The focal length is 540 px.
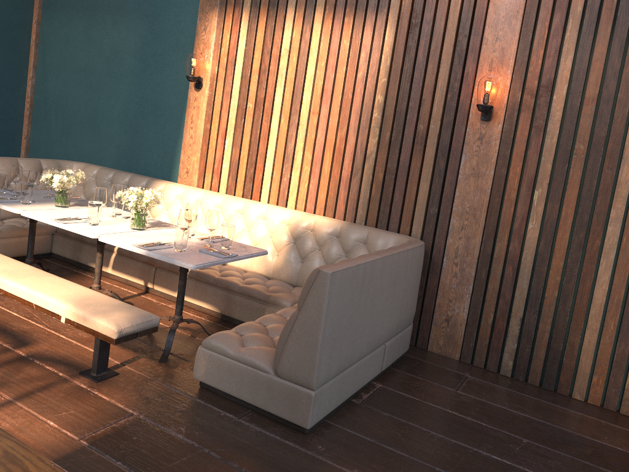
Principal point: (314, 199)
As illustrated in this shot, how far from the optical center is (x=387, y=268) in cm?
328

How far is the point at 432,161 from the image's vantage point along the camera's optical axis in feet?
13.6

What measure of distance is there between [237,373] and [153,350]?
2.74 feet

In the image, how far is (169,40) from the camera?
18.0ft

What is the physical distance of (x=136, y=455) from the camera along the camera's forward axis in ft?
7.80

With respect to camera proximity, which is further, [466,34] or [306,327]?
[466,34]

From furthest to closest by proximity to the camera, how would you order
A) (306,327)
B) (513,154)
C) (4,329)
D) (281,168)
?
(281,168), (513,154), (4,329), (306,327)

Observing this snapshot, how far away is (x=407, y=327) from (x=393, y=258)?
31.5 inches

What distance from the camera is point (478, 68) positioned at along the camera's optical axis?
156 inches

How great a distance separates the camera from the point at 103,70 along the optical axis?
235 inches

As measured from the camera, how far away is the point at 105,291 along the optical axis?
402cm

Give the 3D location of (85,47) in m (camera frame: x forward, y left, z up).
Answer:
(6.11, 2.57, 1.71)

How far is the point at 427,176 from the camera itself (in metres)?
4.16

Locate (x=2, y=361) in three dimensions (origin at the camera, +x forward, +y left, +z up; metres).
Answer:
(3.03, 1.74, -0.90)

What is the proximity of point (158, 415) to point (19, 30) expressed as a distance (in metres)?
5.46

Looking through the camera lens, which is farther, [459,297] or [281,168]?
[281,168]

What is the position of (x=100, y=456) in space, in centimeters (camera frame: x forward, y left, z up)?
(233, 92, -110)

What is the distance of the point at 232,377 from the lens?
2.91m

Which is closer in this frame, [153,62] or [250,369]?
[250,369]

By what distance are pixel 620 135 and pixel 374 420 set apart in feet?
7.82

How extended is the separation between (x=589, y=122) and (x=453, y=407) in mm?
2052

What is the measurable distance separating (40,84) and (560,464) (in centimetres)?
649

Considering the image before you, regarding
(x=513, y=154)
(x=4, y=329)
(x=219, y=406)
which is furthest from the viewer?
(x=513, y=154)
